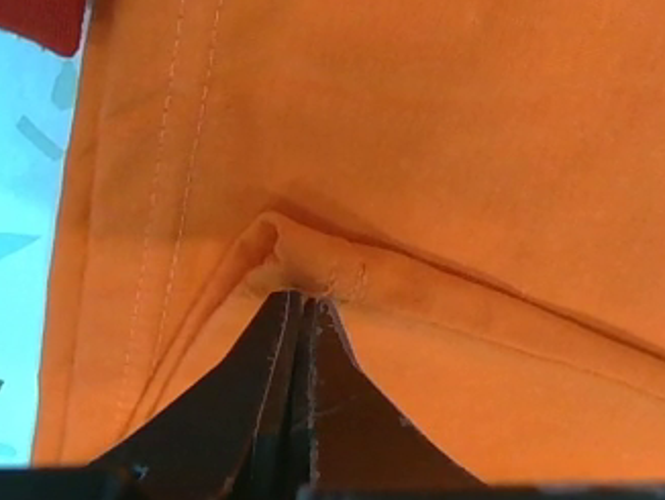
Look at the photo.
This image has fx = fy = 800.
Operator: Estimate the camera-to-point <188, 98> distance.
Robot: around 14.6 centimeters
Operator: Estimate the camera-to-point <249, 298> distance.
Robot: around 16.8 centimeters
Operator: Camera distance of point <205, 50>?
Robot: around 14.0 centimeters
